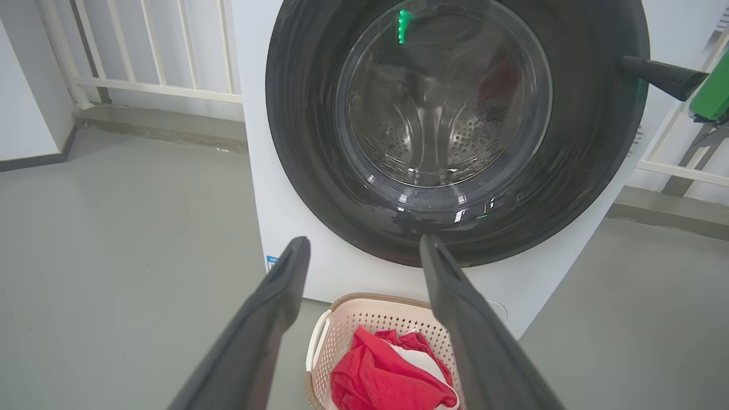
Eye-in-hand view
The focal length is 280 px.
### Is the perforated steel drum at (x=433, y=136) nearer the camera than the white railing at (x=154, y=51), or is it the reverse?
It looks like the perforated steel drum is nearer.

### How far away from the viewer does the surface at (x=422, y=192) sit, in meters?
Approximately 0.453 meters.

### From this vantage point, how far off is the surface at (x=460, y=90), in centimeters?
Depth: 36.2 centimeters.

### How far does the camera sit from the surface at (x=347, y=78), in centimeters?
I'd say 36.9 centimeters.

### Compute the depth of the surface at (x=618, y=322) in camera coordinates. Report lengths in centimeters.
The surface at (x=618, y=322) sits about 61.9 centimeters away.

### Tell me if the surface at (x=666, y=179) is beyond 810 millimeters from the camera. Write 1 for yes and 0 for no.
1

